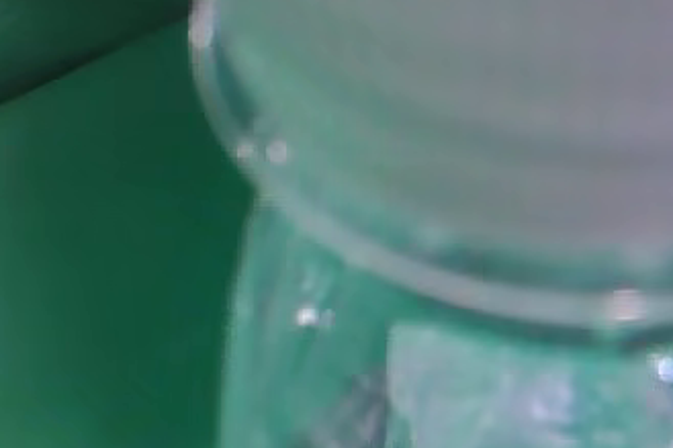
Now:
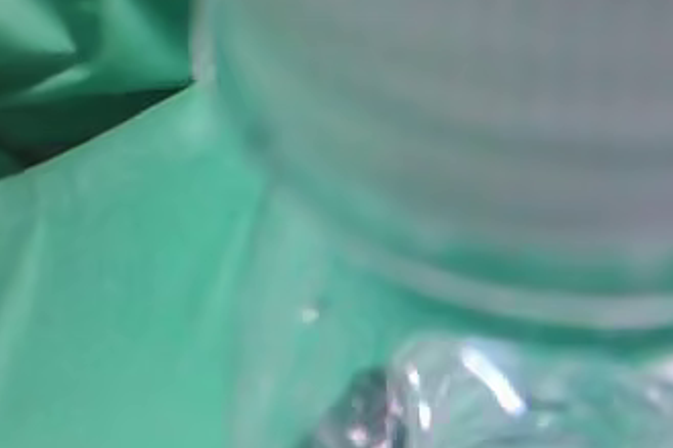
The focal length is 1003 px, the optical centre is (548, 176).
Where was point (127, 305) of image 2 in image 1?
out of view
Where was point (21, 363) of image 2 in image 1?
out of view
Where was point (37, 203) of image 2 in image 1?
out of view
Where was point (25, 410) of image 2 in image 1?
out of view
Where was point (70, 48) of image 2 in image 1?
out of view
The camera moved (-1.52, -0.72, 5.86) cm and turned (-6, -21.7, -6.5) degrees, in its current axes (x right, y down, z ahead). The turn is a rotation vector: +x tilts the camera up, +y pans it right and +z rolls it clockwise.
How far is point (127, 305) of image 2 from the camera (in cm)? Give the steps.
Same point in image 1: out of view, so can't triangulate
Estimated depth ~ 53.2 cm
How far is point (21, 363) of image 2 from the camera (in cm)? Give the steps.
Same point in image 1: out of view, so can't triangulate
Estimated depth ~ 52.9 cm
